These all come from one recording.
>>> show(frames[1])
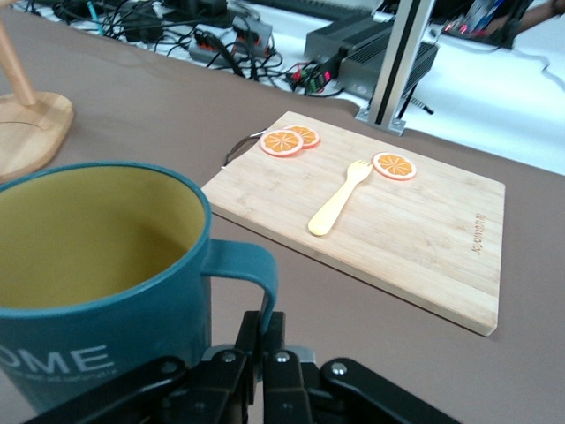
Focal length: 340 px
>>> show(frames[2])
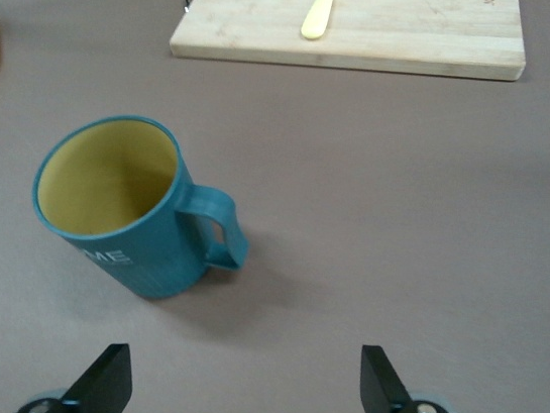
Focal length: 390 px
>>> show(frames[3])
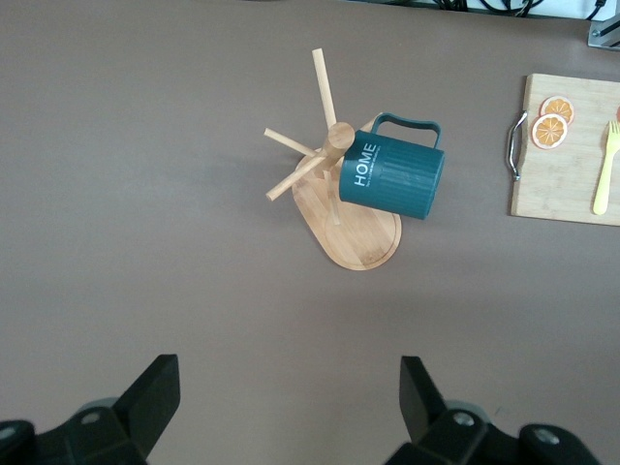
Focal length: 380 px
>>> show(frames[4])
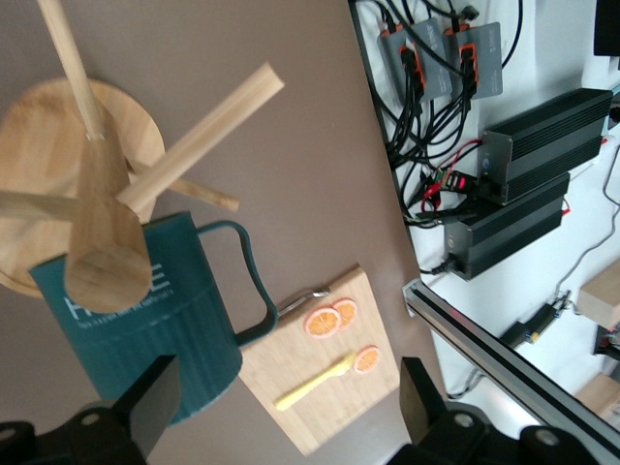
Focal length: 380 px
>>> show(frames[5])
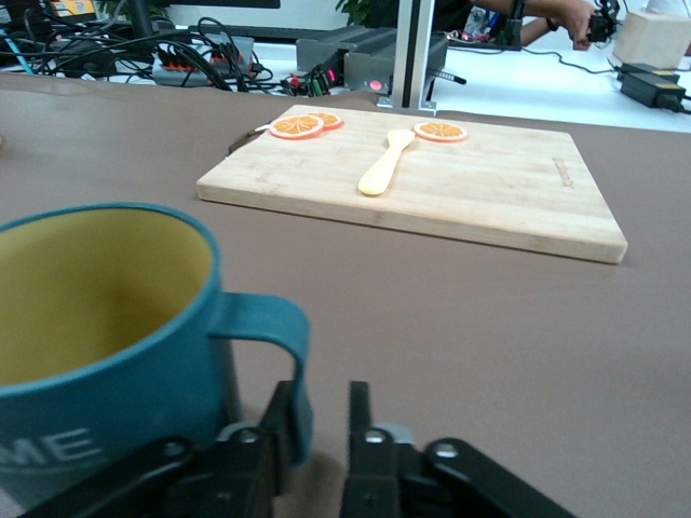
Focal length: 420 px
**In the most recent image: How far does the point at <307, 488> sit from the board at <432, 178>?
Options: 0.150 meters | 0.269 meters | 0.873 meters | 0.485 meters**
0.269 meters

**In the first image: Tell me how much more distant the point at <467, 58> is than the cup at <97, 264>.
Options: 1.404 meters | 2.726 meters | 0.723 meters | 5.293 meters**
0.723 meters

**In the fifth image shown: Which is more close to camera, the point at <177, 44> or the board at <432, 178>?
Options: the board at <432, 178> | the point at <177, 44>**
the board at <432, 178>

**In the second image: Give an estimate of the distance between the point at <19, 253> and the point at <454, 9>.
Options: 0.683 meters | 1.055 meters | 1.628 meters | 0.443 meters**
0.443 meters

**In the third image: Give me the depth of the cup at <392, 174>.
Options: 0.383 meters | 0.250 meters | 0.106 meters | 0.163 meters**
0.383 meters

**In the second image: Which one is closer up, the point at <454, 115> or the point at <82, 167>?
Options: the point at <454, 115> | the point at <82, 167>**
the point at <82, 167>

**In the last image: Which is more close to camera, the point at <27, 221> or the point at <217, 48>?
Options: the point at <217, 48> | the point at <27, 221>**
the point at <27, 221>

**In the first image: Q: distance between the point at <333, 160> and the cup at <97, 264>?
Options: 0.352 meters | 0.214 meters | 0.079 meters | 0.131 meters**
0.352 meters

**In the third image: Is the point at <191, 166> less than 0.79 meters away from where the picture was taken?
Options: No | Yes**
Yes

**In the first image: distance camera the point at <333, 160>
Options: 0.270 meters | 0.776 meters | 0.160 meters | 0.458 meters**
0.458 meters

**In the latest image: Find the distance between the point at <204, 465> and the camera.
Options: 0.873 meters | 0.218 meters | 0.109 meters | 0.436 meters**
0.109 meters

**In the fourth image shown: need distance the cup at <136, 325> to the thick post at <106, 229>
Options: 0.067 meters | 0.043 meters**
0.067 meters

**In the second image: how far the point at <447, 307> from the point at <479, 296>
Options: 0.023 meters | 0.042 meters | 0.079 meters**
0.023 meters

